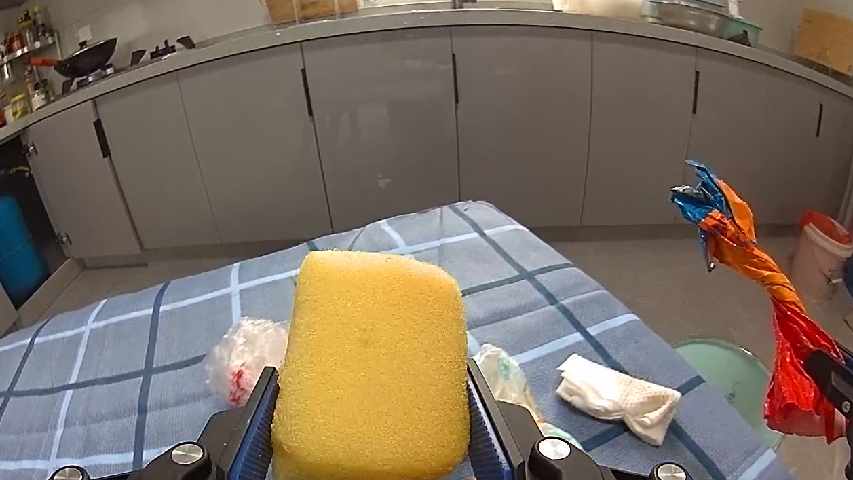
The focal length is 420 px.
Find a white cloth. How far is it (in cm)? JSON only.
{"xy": [598, 390], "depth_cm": 27.9}
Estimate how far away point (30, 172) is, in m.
1.395
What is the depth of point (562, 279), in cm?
42.6
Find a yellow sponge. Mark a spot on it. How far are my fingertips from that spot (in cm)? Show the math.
Where the fingertips would meet: pixel (364, 376), depth ≈ 13.1 cm
Yellow sponge: pixel (371, 409), depth ≈ 9.9 cm
Forward = object depth - fingertip depth = 9.9 - 13.1 = -3.2 cm
Right of the fingertips ≈ 0.2 cm
Down from the fingertips ≈ 0.0 cm
Straight-line distance = sqrt(forward^2 + right^2 + down^2) = sqrt((-3.2)^2 + 0.2^2 + 0.0^2) = 3.2 cm
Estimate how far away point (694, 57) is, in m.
0.891
